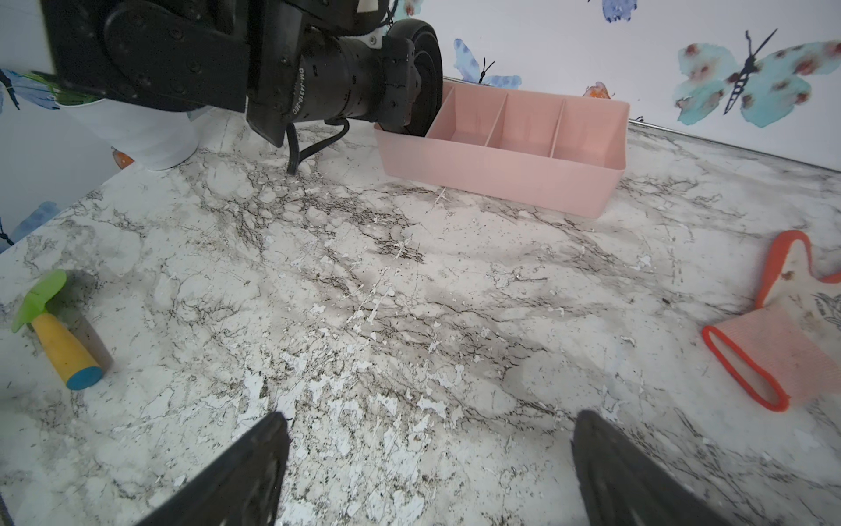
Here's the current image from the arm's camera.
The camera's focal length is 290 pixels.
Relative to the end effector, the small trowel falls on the left.
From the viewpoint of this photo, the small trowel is 29 cm away.
